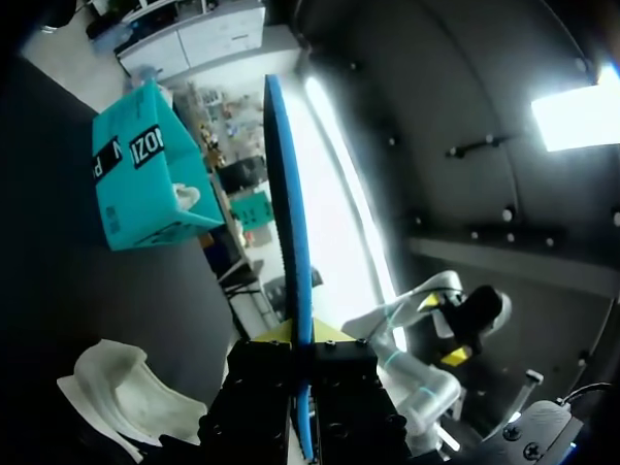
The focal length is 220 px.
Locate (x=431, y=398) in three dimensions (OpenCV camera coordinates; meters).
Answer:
(0.323, 0.431, 0.378)

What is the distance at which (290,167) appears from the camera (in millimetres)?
87

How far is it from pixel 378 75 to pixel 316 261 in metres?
2.958

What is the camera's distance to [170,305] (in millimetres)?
398

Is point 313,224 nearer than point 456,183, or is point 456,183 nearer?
point 456,183

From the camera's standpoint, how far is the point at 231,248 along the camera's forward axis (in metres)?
2.807

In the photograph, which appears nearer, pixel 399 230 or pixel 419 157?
pixel 419 157

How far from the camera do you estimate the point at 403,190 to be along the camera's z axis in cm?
312.4

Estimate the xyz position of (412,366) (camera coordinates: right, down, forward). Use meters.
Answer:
(0.305, 0.394, 0.504)

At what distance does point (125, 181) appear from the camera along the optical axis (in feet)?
0.823

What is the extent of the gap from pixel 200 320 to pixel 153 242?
0.268 meters

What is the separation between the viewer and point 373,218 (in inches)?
128.11

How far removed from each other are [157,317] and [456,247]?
277.2 centimetres

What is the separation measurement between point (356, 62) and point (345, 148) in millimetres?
1529

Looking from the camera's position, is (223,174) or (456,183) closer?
(456,183)

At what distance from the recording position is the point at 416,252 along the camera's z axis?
306.8 centimetres

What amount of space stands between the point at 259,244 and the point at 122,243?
2882 millimetres

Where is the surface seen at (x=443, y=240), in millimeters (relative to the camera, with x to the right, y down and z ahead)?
(1697, 98, 2410)

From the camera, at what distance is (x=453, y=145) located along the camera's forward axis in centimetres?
192.0

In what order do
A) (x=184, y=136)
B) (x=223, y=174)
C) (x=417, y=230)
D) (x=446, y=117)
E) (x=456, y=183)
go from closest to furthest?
(x=184, y=136), (x=446, y=117), (x=456, y=183), (x=223, y=174), (x=417, y=230)

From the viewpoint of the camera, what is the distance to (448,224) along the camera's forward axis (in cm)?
247.3

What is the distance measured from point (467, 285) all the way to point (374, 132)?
263.4cm

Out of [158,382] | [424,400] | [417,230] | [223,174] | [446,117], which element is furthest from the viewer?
[417,230]
